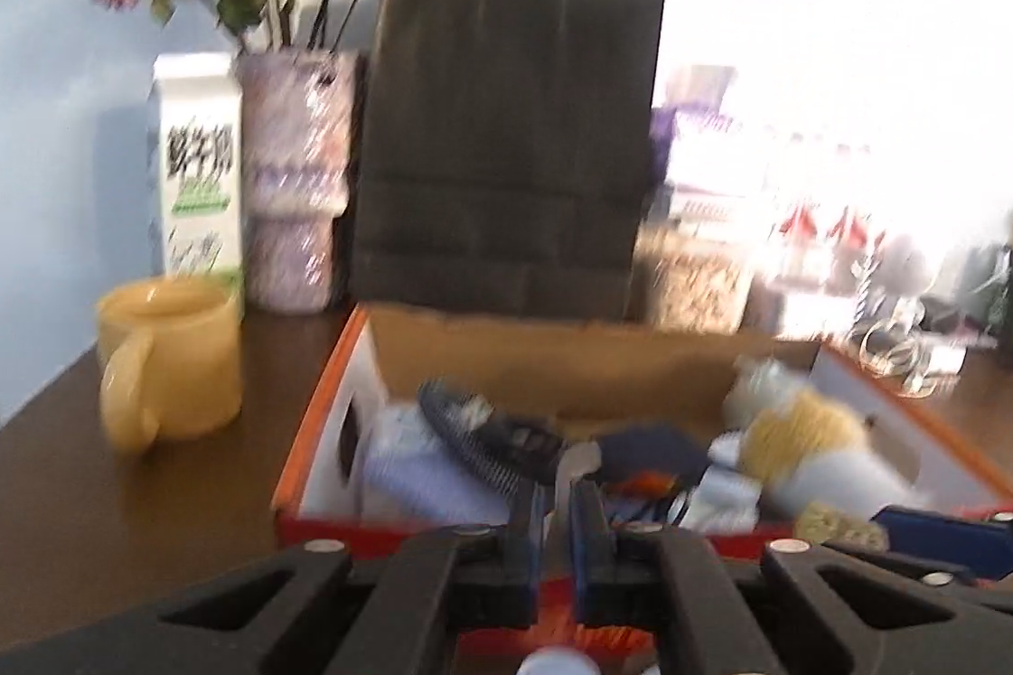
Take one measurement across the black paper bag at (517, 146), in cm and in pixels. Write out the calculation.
Physical size: about 25.5 cm
Opposite edges: (362, 129), (649, 161)
Size in pixels = sqrt((649 - 362)^2 + (161 - 129)^2) = 289 px
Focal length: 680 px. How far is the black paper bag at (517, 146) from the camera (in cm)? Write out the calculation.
Distance = focal length * physical size / size in pixels = 680 * 25.5 / 289 = 60.0 cm
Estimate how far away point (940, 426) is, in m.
0.33
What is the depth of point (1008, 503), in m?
0.26
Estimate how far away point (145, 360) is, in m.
0.32
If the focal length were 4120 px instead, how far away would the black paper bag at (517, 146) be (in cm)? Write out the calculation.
Distance = focal length * physical size / size in pixels = 4120 * 25.5 / 289 = 363.5 cm
